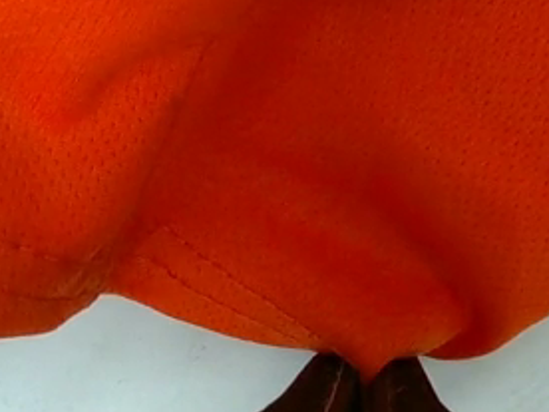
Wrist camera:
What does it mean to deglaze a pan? Adding liquid to loosen the browned bits stuck to it
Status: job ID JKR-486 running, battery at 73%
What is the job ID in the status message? JKR-486
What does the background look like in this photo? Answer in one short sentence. The background is a plain, pale grey-white surface.
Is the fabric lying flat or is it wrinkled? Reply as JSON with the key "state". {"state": "wrinkled"}
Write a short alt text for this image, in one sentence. Close-up of bright orange-red mesh fabric with a stitched hem, pinched by dark gripper fingers at the bottom edge.
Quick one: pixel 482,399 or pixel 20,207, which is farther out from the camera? pixel 482,399
